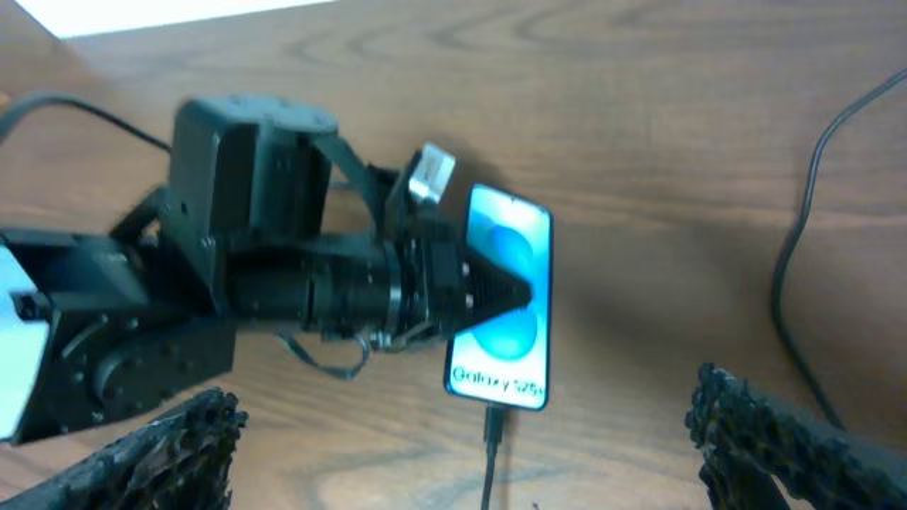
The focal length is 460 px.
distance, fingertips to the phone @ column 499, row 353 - 209 millimetres.
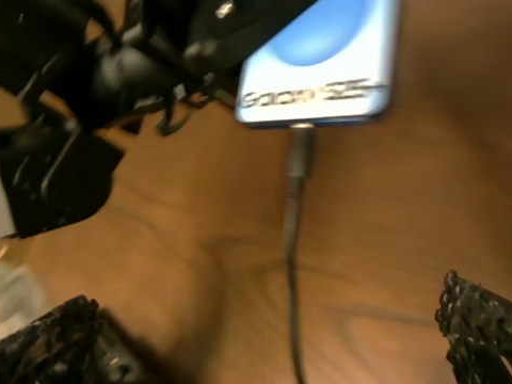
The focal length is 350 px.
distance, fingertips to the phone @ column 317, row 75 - 107 millimetres.
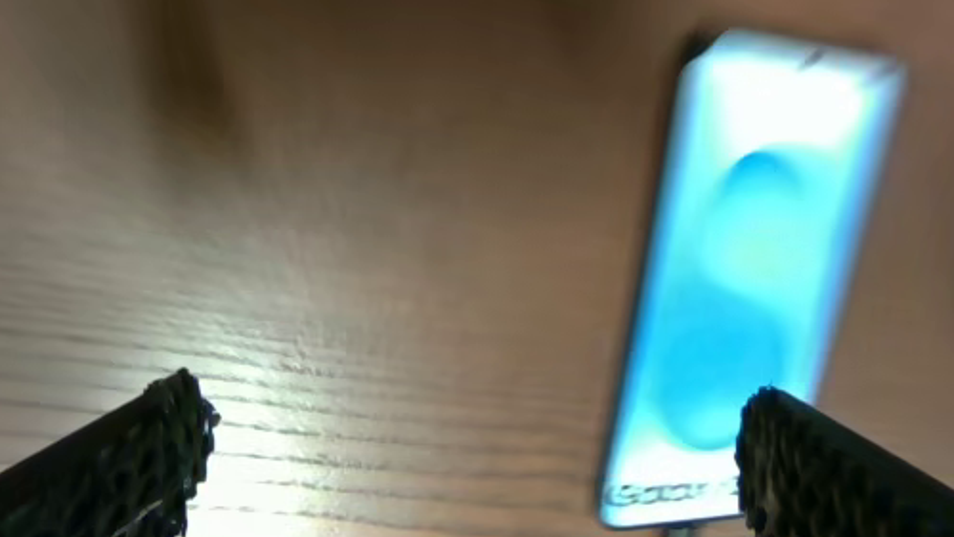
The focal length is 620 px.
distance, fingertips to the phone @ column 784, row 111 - 144 millimetres.
